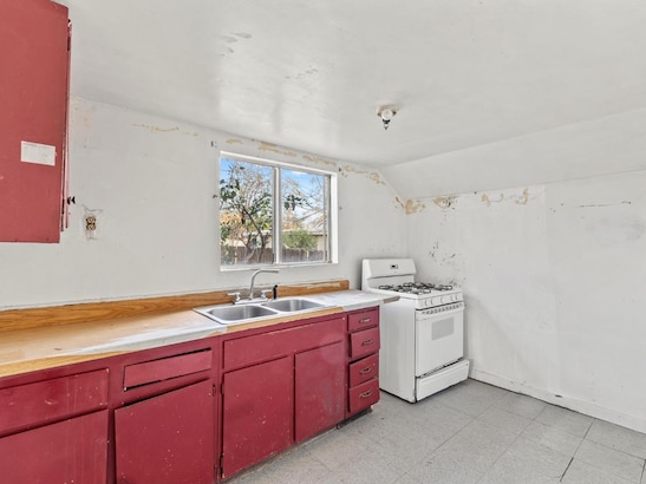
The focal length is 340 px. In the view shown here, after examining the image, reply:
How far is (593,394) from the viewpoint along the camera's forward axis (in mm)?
2688

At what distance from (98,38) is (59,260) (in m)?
1.24

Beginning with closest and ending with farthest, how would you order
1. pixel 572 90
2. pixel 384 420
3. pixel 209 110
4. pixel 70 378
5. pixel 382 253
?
1. pixel 70 378
2. pixel 572 90
3. pixel 209 110
4. pixel 384 420
5. pixel 382 253

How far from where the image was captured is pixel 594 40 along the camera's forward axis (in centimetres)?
139

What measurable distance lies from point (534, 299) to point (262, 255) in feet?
8.15

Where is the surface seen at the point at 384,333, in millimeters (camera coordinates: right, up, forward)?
(584, -865, 3168)

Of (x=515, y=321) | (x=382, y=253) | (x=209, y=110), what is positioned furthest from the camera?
(x=382, y=253)

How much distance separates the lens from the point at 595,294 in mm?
2685

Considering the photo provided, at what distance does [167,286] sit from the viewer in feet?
7.67

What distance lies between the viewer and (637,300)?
2.50 m

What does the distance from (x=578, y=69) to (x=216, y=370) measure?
7.86 feet

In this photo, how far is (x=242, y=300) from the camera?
2599mm

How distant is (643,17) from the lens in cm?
124

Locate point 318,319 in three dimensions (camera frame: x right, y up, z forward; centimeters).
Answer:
(-3, -54, 233)

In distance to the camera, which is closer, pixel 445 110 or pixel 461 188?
pixel 445 110

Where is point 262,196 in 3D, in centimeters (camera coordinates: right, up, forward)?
(-53, 40, 299)

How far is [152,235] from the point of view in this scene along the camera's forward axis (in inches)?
90.1

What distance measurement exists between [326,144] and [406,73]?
1.25 metres

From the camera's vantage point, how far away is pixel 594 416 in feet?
8.76

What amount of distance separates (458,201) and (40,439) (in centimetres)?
360

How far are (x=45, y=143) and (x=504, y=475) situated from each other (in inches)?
111

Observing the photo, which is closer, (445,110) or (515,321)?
(445,110)

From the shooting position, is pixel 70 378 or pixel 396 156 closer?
pixel 70 378
